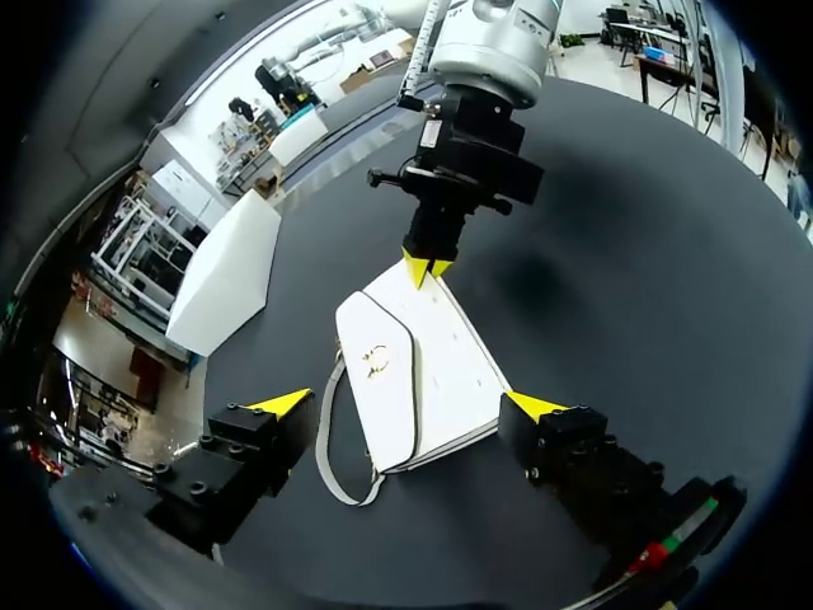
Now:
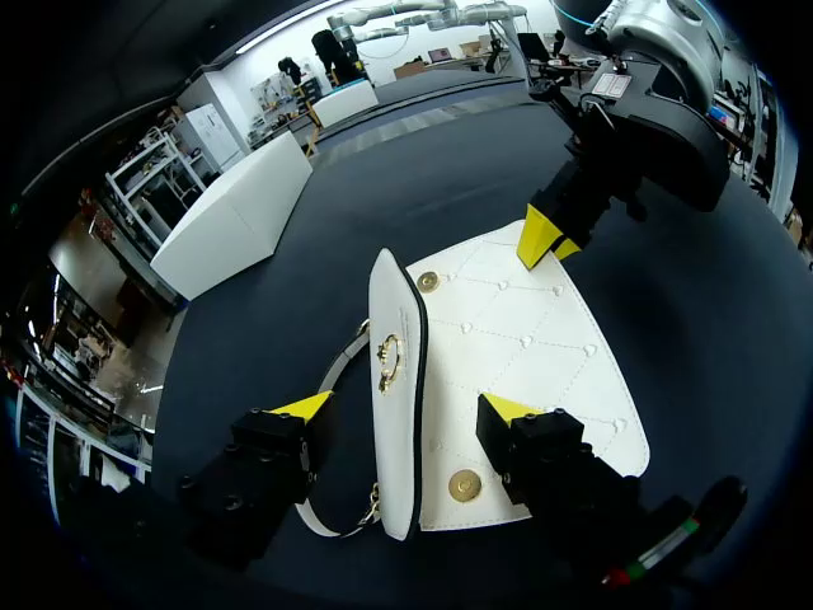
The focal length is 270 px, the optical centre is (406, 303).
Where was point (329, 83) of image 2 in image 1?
[282, 112]
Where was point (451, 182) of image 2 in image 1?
[391, 211]
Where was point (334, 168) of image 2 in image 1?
[299, 212]
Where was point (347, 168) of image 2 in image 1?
[310, 211]
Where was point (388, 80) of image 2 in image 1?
[337, 97]
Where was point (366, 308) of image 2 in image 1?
[337, 340]
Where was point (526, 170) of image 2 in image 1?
hidden
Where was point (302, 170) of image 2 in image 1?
[273, 221]
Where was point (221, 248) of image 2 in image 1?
[223, 308]
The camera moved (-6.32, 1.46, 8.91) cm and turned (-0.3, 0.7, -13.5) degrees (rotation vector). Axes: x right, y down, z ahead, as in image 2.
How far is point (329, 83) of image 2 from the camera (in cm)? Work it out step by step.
Same point in image 1: (282, 112)
Lens distortion: too large to triangulate
Depth by eye ≈ 333.2 cm
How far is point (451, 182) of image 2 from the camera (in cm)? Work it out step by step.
Same point in image 1: (391, 211)
Lens distortion: too large to triangulate
Depth by eye ≈ 39.0 cm
